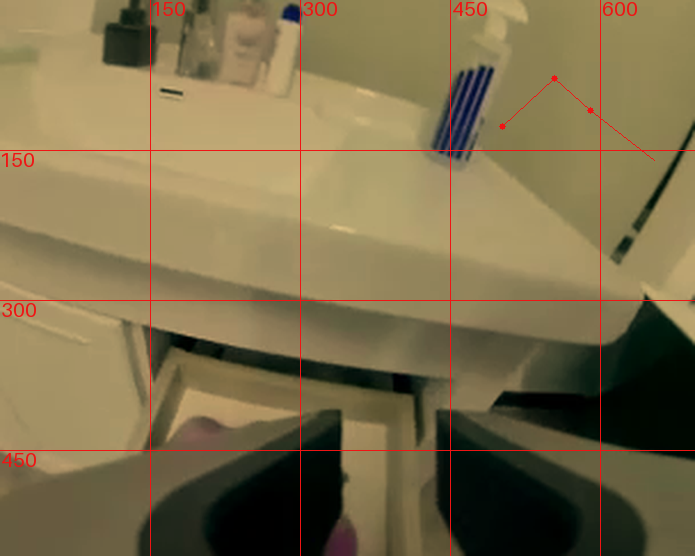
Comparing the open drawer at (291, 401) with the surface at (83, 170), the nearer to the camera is the surface at (83, 170).
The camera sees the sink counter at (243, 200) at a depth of 17 cm.
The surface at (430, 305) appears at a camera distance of 20 cm.
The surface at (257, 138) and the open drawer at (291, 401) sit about 38 cm from each other.
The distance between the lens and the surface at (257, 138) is 50 cm.
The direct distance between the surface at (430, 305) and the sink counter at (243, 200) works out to 12 cm.
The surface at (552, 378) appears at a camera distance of 100 cm.
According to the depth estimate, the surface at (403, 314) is 20 cm from the camera.
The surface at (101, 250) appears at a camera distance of 19 cm.
